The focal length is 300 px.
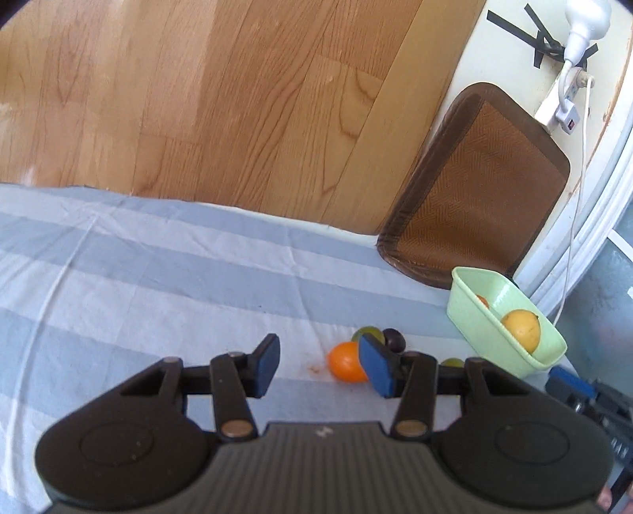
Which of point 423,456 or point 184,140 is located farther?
point 184,140

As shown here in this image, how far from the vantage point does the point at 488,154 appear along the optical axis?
1.209 ft

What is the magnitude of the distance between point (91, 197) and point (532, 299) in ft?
2.865

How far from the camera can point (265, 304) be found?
24.8cm

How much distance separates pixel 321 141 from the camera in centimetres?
34.5

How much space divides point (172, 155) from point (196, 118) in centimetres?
5.7

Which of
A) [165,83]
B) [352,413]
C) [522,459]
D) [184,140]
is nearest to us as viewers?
[522,459]

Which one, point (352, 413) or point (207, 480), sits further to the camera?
point (352, 413)

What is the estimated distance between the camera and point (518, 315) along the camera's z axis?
1.040 ft

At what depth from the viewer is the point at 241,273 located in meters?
0.272

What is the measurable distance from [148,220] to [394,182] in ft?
1.056

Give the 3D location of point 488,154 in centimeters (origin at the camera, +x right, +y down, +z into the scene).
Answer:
(24.6, -17.7, 37.0)

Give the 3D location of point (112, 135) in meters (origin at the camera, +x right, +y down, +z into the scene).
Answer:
(-0.263, -0.171, 0.267)

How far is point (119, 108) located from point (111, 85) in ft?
0.113

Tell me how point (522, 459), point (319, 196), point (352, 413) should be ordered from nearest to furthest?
point (522, 459)
point (352, 413)
point (319, 196)

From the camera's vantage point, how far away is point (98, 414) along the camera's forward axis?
52mm

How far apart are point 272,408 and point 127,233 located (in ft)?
0.718

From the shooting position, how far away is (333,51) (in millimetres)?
270

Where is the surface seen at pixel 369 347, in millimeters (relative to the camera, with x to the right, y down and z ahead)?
(21, 35, 131)

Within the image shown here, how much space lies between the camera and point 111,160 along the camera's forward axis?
28.6 cm

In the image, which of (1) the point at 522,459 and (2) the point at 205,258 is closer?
(1) the point at 522,459

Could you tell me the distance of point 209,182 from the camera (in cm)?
34.8

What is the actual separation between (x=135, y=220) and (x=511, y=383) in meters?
0.339
